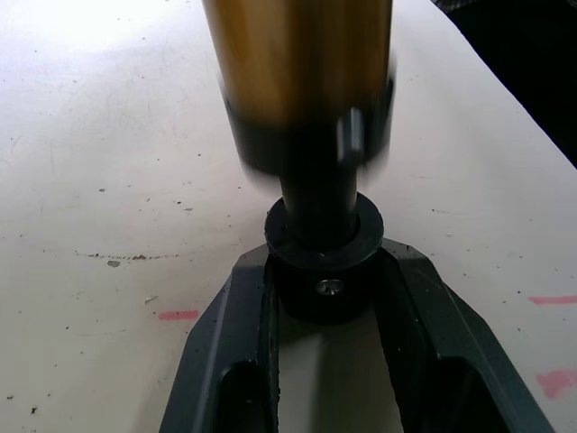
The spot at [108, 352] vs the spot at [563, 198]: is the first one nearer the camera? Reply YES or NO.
YES.

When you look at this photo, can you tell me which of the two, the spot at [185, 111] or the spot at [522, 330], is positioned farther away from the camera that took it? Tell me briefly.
The spot at [185, 111], I'd say.

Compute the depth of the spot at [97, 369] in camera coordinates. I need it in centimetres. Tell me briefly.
Depth: 9.0 cm.

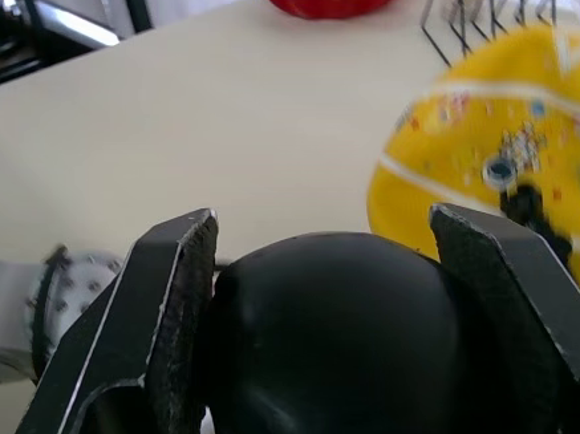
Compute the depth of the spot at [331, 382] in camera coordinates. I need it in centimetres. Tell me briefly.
Depth: 6.4 cm.

